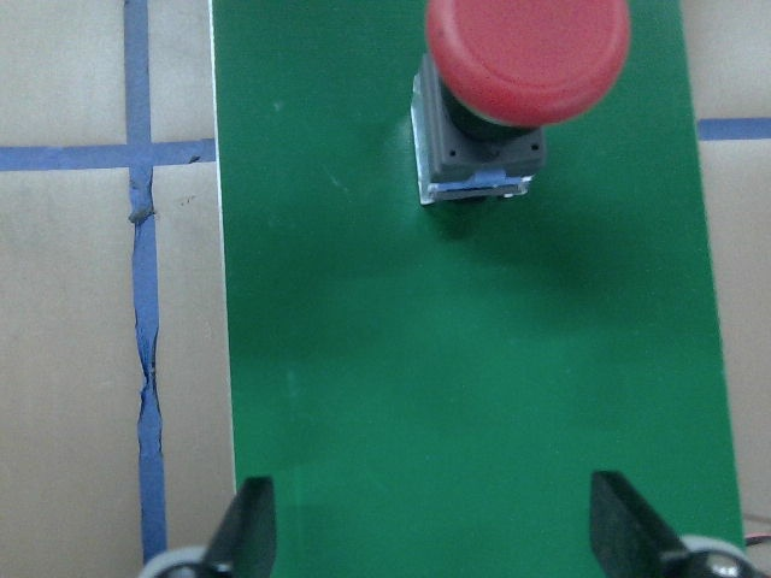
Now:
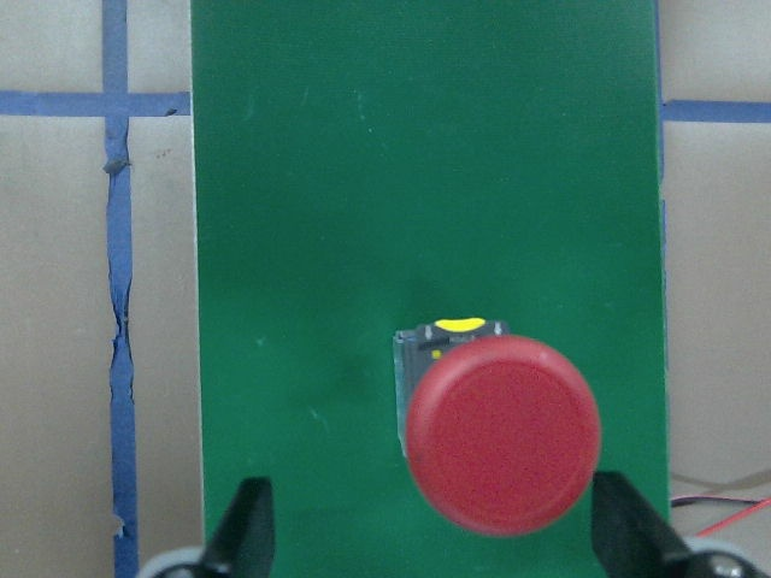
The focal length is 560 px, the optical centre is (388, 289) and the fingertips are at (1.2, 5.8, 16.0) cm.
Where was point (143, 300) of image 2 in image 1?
[171, 349]
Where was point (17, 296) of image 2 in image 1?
[44, 351]
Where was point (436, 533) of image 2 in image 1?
out of view
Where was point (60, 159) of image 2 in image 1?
[86, 211]
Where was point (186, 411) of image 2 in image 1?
[217, 464]
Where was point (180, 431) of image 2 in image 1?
[211, 487]
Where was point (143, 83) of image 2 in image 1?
[167, 132]
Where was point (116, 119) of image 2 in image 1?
[140, 169]
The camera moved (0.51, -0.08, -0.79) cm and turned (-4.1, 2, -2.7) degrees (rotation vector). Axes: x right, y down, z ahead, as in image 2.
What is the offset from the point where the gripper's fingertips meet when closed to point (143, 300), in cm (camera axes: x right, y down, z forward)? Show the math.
Same point in image 1: (171, 349)
Lens distortion: small
Without the rotation = (171, 349) rotated by (4.1, -2, 2.7) degrees = (148, 298)
Parallax in x = 148 − 143 = 5 px, too small to triangulate
Depth ≈ 23.9 cm
Right of the camera = (x − centre x) × depth / focal length = (143 − 388) × 23.9 / 560 = -10.5 cm
Down from the camera = (y − centre y) × depth / focal length = (300 − 289) × 23.9 / 560 = 0.5 cm
Offset = (right, down, depth) − fingertips = (-10.5, 0.5, 23.9) − (1.2, 5.8, 16.0) = (-11.7, -5.3, 7.9) cm
Between the fingers? no
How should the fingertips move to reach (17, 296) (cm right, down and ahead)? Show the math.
Same point in image 1: (44, 351)
Lens distortion: small
Without the rotation = (44, 351) rotated by (4.1, -2, 2.7) degrees = (16, 295)
Parallax in x = 16 − 17 = -1 px, too small to triangulate
Depth ≈ 23.4 cm
Right of the camera = (x − centre x) × depth / focal length = (17 − 388) × 23.4 / 560 = -15.5 cm
Down from the camera = (y − centre y) × depth / focal length = (296 − 289) × 23.4 / 560 = 0.3 cm
Offset = (right, down, depth) − fingertips = (-15.5, 0.3, 23.4) − (1.2, 5.8, 16.0) = (-16.7, -5.5, 7.4) cm
Between the fingers? no
